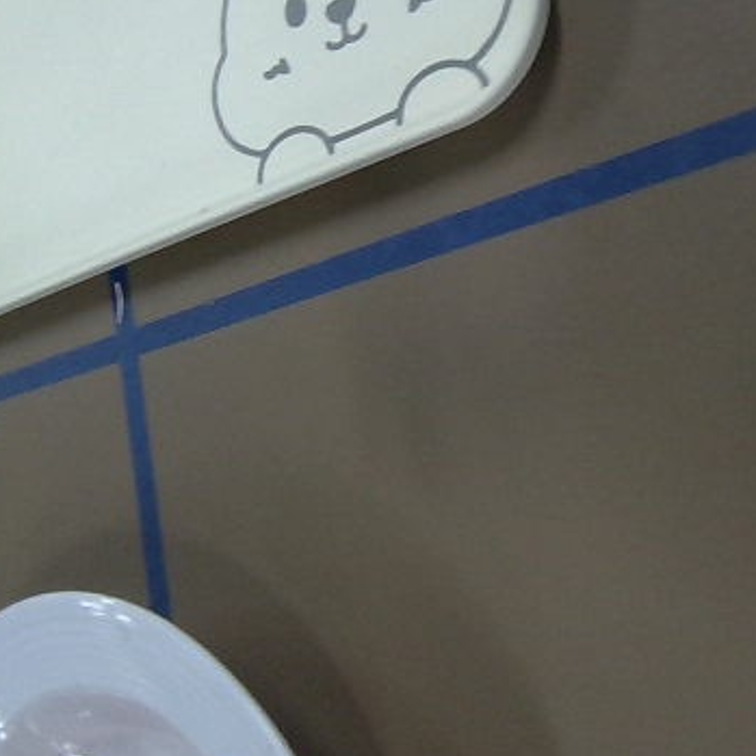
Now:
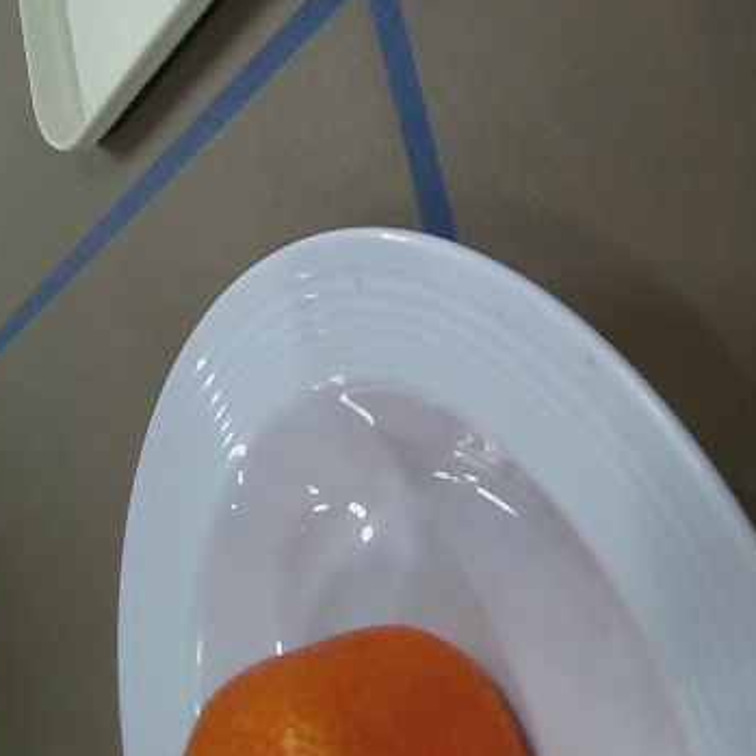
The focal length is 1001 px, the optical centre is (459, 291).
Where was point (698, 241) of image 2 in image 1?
[308, 629]
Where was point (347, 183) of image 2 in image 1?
[89, 495]
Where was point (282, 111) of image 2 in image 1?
[42, 419]
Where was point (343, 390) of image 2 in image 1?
[74, 685]
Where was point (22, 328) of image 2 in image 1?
out of view
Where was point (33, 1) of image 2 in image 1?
out of view
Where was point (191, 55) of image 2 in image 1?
out of view
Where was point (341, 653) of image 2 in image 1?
out of view
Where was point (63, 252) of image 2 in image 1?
out of view
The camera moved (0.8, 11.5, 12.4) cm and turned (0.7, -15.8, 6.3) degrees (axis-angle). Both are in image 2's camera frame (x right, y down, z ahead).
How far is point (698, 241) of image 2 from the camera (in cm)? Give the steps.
In image 1: (308, 629)
Lens distortion: small
With the camera's turn undone = (308, 629) rotated by (-0.7, 15.8, -6.3) degrees = (624, 643)
Parallax in y = 643 - 241 = 402 px
Pixels from centre = 643 - 291 = 352 px
Depth = (focal length · move down - pixels from centre · move ahead) / parallax = (1001 · 11.5 - 352 · 12.4) / 402 = (11511.5 - 4364.8) / 402 = 7146.7 / 402 = 17.8 cm
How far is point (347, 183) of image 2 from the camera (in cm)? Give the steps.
In image 1: (89, 495)
Lens distortion: small
With the camera's turn undone = (89, 495) rotated by (-0.7, 15.8, -6.3) degrees = (403, 519)
Parallax in y = 519 - 183 = 336 px
Pixels from centre = 519 - 291 = 228 px
Depth = (focal length · move down - pixels from centre · move ahead) / parallax = (1001 · 11.5 - 228 · 12.4) / 336 = (11511.5 - 2827.2) / 336 = 8684.3 / 336 = 25.8 cm
